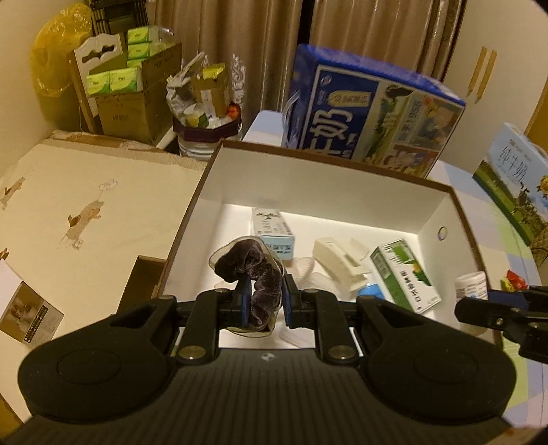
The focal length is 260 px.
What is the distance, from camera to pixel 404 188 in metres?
0.32

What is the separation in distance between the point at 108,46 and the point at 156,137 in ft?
1.98

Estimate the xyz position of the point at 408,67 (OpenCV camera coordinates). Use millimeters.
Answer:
(751, -806, 1054)

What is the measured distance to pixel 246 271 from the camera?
5.75 inches

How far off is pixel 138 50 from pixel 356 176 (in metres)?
1.21

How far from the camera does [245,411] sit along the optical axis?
0.04m

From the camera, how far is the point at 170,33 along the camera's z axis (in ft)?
3.13

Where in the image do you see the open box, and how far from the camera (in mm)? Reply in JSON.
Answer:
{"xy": [445, 212], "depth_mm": 315}

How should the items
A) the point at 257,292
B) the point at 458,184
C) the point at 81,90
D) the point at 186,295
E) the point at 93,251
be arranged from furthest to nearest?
the point at 81,90, the point at 93,251, the point at 458,184, the point at 186,295, the point at 257,292

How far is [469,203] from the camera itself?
0.48 m

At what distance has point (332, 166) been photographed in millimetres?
313

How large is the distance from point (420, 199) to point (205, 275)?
1.050 feet

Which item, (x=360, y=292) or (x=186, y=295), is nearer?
(x=186, y=295)

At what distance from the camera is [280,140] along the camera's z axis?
527mm

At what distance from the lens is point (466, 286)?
0.458ft

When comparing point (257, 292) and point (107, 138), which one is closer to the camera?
point (257, 292)

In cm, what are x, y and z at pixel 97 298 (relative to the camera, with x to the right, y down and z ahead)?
(-43.1, 20.6, 50.8)

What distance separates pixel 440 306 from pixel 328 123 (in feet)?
0.99
